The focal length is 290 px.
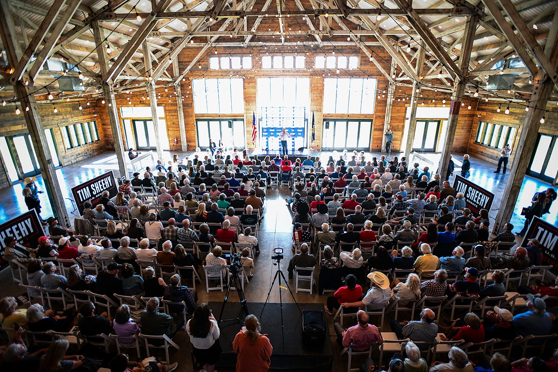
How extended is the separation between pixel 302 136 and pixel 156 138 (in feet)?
28.6

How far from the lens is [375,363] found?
4.47 meters

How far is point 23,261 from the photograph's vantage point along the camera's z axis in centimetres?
579

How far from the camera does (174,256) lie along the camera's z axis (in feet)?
18.5

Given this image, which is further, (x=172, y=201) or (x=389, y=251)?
(x=172, y=201)

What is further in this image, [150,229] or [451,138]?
[451,138]

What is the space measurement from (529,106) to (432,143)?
13283mm

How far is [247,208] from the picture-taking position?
24.1ft

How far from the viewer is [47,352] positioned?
332 centimetres

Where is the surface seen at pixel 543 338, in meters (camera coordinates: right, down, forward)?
(3.93, 2.27, 4.30)

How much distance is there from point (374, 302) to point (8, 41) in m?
10.3

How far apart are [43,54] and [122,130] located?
1353cm

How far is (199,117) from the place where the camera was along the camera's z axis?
19.9m

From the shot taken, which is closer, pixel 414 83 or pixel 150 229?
pixel 150 229

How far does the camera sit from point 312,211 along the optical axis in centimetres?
808

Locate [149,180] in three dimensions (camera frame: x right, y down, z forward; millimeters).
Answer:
(-4503, -183, 10019)

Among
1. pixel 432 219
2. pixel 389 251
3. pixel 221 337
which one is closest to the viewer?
pixel 221 337

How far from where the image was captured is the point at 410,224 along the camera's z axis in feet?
21.0

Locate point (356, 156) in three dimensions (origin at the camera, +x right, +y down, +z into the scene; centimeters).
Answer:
(451, -170, 1677)

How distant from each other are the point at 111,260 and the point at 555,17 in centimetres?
1123

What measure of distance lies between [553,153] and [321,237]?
44.3ft

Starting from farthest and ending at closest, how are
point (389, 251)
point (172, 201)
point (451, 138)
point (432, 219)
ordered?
point (451, 138)
point (172, 201)
point (432, 219)
point (389, 251)

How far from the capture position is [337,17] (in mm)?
15112
